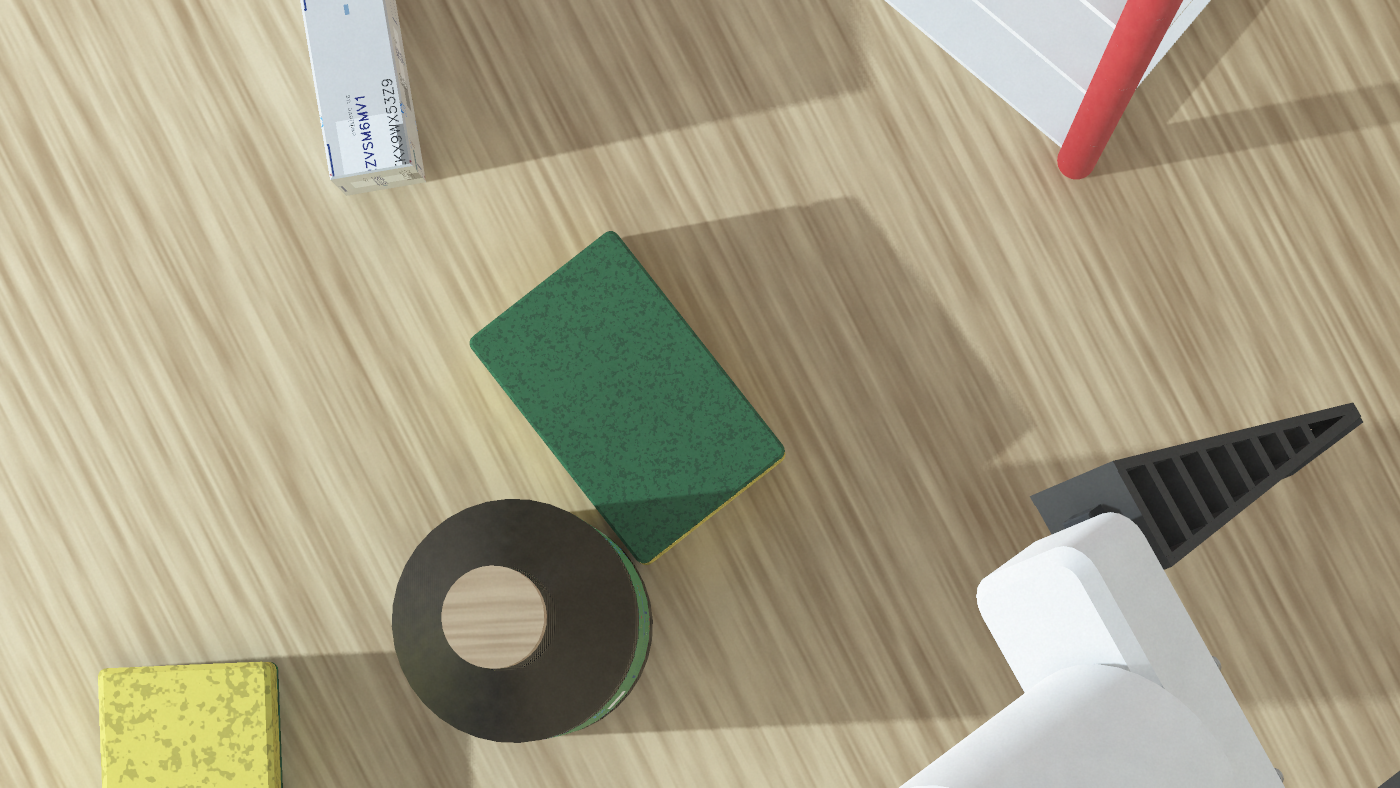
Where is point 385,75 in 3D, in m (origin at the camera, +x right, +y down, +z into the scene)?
(-0.105, -0.106, 1.954)

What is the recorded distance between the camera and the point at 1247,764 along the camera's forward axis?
1533mm

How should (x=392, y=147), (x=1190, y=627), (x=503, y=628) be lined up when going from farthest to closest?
(x=392, y=147), (x=503, y=628), (x=1190, y=627)

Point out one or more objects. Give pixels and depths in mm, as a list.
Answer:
- sponge (628, 398): 1978 mm

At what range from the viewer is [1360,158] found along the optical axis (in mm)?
2013

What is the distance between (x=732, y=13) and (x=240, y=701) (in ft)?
0.95

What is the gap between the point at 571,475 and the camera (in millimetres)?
1978

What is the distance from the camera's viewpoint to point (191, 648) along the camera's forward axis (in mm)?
2014

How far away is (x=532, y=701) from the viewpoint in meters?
1.80

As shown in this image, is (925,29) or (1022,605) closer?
(1022,605)

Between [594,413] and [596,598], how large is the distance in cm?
18.6

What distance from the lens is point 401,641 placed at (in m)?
1.82

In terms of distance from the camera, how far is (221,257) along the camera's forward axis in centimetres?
202.0

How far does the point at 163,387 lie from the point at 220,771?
0.14 meters

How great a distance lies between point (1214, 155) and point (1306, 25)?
0.06 metres

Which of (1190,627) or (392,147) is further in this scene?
(392,147)

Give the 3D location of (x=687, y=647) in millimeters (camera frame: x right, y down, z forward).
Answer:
(-4, 87, 2010)

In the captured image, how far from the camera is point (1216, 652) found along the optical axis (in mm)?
2006
